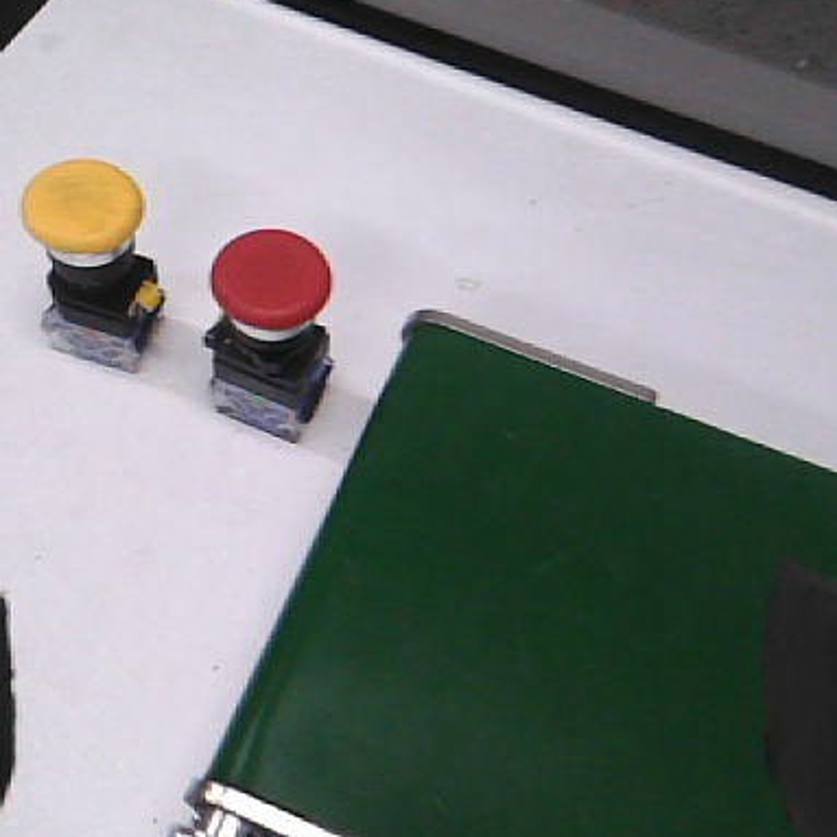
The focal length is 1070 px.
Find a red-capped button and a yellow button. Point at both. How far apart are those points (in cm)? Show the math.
Red-capped button: pixel (269, 278), depth ≈ 33.0 cm
Yellow button: pixel (81, 206), depth ≈ 33.8 cm
Gap in the image plane ≈ 6.4 cm
Depth gap = 33.8 - 33.0 = 0.8 cm
Total distance = √(gap in the image plane² + depth gap²) = √(6.4² + 0.8²) = 6.4 cm
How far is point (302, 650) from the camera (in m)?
0.279
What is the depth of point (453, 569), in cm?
29.4
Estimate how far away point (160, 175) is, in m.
0.444
